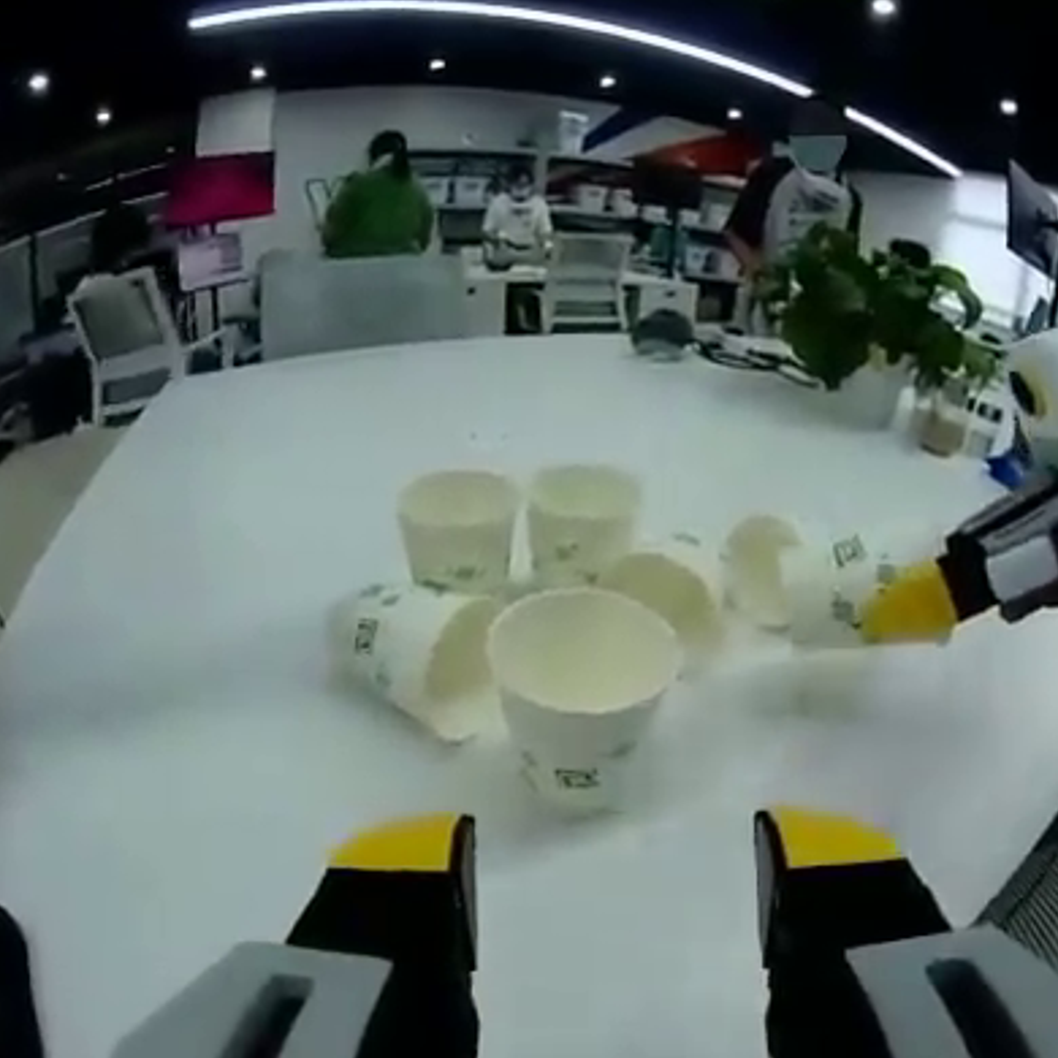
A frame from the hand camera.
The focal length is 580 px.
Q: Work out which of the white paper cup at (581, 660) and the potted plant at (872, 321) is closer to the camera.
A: The white paper cup.
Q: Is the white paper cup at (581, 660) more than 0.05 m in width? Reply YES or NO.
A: YES.
